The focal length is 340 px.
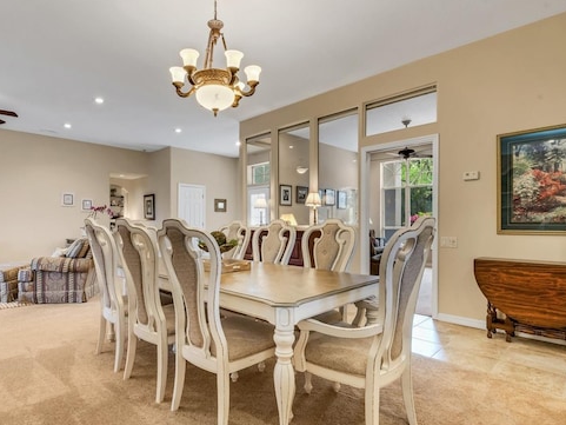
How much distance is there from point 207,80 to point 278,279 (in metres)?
1.61

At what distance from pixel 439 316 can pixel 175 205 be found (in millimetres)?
6286

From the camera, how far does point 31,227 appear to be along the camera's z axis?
668cm

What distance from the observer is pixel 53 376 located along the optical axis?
2.39m

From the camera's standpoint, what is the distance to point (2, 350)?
2.84 meters

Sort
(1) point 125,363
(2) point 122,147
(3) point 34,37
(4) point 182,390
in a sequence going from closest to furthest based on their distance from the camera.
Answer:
(4) point 182,390 < (1) point 125,363 < (3) point 34,37 < (2) point 122,147

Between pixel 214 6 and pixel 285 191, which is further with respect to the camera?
pixel 285 191

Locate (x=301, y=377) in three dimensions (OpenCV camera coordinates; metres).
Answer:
(0.13, 1.23, 2.56)

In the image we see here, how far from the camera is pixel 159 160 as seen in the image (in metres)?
8.56

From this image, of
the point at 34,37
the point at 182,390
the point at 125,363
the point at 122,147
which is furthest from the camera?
the point at 122,147

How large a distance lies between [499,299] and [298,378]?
7.00 ft

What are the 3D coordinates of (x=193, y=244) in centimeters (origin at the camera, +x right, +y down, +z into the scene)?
(-50, 17, 181)

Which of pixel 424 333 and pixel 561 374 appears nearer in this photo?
pixel 561 374

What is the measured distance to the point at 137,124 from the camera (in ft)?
20.8

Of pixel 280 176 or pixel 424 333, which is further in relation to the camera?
pixel 280 176

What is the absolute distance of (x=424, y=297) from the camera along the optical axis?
17.4 ft

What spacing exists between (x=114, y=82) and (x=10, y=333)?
10.8 ft

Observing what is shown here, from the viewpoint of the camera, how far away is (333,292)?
191 centimetres

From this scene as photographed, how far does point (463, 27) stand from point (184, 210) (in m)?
6.81

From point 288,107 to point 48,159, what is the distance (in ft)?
18.0

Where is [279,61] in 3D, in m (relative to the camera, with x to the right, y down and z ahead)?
(-0.06, -1.81, 4.00)

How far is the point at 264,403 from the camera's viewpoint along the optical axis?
2.16 metres

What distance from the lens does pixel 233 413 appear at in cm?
202
